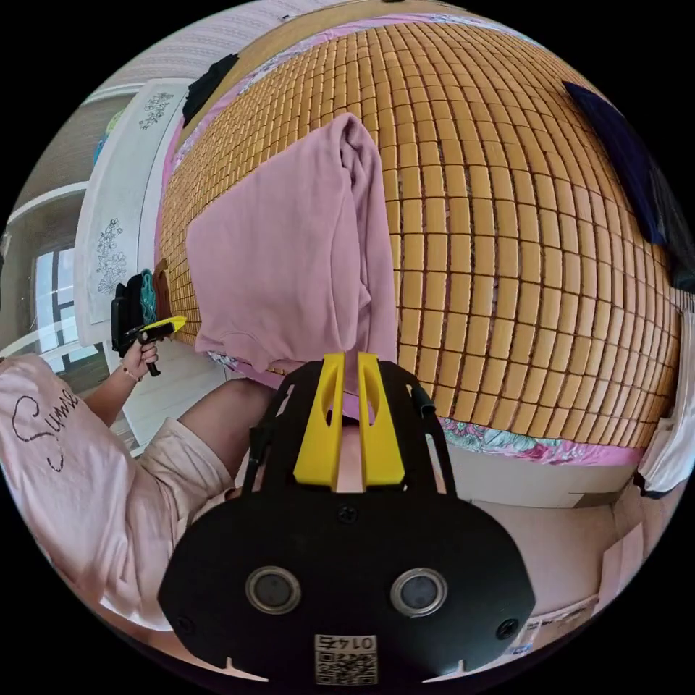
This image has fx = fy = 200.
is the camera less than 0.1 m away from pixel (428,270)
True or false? false
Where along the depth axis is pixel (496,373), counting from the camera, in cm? 19 cm
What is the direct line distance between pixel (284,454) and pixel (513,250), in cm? 25 cm
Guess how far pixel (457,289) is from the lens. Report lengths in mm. 193 mm
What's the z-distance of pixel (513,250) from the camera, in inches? 6 in
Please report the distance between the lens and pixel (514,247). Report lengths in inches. 6 in
